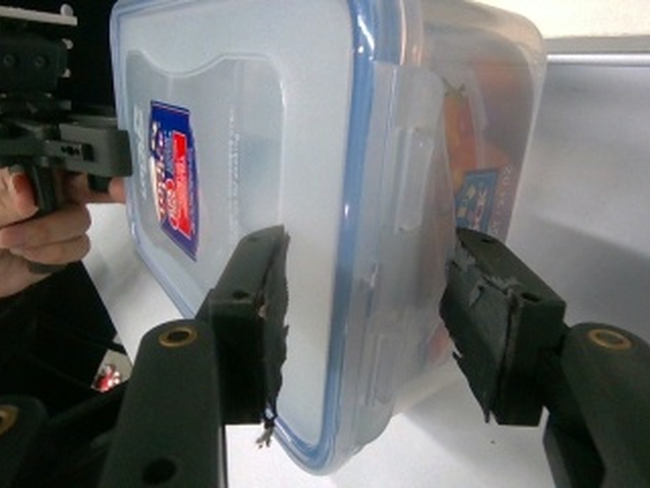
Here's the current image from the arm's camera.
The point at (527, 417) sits 77 mm from the camera.
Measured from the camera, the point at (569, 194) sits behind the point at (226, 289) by 72 mm.
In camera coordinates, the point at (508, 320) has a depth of 73 mm.
